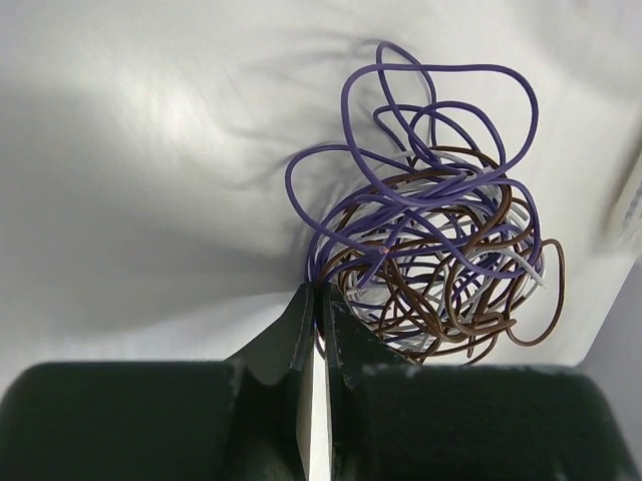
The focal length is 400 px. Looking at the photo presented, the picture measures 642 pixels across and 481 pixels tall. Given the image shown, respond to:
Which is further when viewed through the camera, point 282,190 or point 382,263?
point 382,263

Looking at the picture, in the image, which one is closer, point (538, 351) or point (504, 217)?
point (504, 217)

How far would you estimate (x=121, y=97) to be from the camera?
91mm

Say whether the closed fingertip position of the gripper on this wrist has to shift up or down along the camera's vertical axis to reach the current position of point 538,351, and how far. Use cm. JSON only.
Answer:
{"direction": "down", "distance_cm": 9.7}

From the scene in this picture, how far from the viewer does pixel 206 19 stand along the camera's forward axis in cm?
9.5

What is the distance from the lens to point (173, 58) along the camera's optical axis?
0.309 ft

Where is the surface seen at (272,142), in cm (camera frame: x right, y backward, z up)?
(-1.6, -12.0, 3.2)

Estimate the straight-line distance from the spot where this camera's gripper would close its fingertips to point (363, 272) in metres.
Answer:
0.019

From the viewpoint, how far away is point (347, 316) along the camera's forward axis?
0.106 m

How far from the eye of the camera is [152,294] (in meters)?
0.112

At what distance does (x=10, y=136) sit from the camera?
81mm

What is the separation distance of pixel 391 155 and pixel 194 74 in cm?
8.5

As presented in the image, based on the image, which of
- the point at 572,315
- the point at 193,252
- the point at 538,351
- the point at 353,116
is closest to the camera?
the point at 193,252

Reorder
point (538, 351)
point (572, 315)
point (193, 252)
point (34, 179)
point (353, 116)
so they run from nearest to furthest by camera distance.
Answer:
point (34, 179)
point (193, 252)
point (353, 116)
point (538, 351)
point (572, 315)

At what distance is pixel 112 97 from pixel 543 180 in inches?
10.05

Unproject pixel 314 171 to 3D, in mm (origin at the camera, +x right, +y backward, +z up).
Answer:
(-3, -134, 26)

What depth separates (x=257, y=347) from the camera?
0.280 ft

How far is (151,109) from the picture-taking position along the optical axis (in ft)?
0.314

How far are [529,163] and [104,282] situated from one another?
23.1 centimetres

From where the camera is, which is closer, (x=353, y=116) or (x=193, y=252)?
(x=193, y=252)

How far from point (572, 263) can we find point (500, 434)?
41.1 cm

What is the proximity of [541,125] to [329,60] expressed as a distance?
0.533 ft

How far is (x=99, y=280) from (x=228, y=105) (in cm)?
5.8

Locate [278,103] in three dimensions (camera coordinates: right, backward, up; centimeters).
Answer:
(-1.3, -11.6, 4.2)

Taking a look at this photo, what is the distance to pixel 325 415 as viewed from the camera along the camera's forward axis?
200 millimetres

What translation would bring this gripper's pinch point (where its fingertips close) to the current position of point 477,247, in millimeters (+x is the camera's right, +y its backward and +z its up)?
(62, -3, 17)

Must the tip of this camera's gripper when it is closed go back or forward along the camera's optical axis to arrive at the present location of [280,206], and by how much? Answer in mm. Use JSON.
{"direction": "back", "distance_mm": 18}
